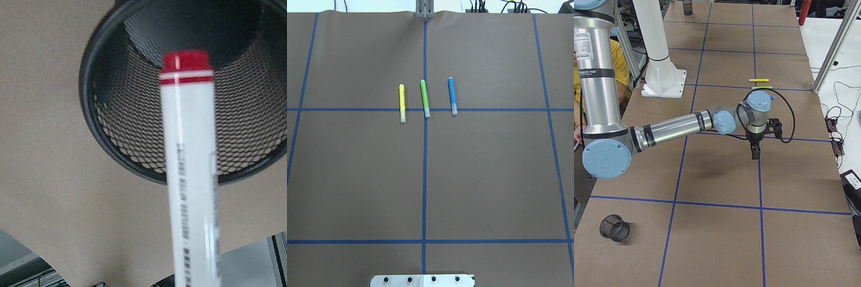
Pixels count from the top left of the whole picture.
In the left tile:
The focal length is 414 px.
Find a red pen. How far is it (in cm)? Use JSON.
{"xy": [193, 227], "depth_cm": 11.0}
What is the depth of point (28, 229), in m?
0.366
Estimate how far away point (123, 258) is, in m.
0.392
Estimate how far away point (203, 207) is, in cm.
10.8
